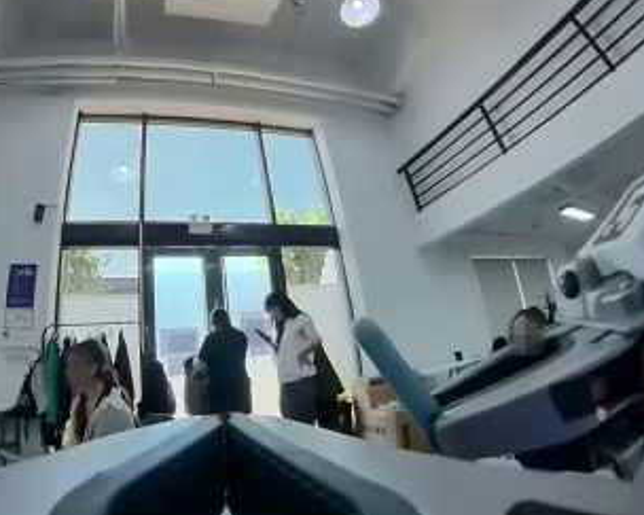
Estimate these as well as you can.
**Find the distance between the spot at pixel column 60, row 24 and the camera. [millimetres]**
2846 mm.

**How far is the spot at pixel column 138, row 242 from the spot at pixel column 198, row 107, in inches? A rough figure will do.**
82 in.

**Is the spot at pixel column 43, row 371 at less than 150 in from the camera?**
Yes.

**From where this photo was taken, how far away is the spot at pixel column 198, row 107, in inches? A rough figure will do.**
151 in.

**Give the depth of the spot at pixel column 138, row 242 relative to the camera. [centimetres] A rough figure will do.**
308 cm.

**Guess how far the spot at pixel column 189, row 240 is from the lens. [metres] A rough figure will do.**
3.38 m.

